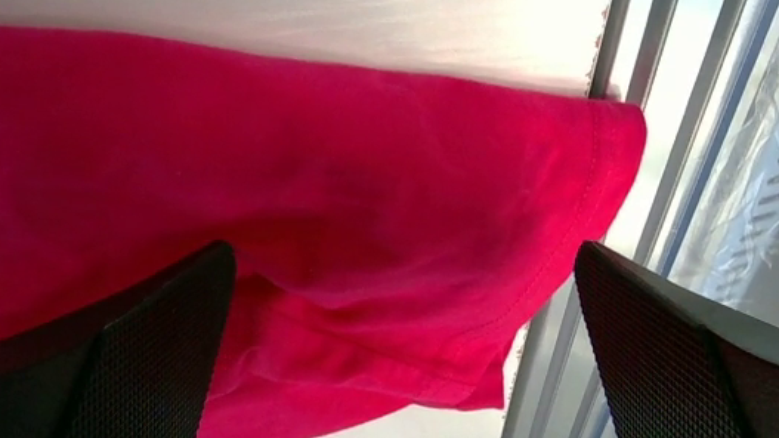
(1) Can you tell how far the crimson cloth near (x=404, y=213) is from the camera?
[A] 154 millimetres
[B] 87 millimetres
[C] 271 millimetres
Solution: [A] 154 millimetres
